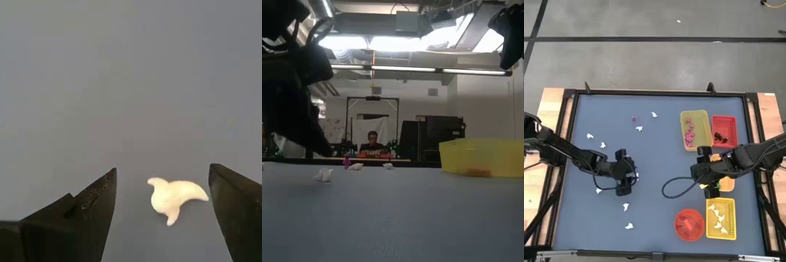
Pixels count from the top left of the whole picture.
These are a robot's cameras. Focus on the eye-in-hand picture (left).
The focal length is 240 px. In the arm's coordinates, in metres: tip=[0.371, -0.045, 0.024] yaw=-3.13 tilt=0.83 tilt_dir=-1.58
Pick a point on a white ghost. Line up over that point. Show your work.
White ghost: at (175, 198)
Going straight down, the gripper lands at: (153, 187)
Gap right in the image ≈ 0.012 m
Gap up in the image ≈ -0.007 m
Image right, in the arm's axes = (cos(yaw), sin(yaw)) = (cos(-3.13), sin(-3.13)) = (-1.000, -0.012)
Image up, in the arm's axes = (-sin(yaw), cos(yaw)) = (0.012, -1.000)
Move = gap right × image right + gap up × image up = 0.012 × (-1.000, -0.012) + (-0.007) × (0.012, -1.000) = (-0.012, 0.007) m
Target = tip + move = (0.371, -0.045) + (-0.012, 0.007) = (0.359, -0.038) m
Length of the move = √((-0.012)² + 0.007²) = 0.014 m
Lined up to begin with (within 0.02 m)? 0.014 < 0.02, so yes
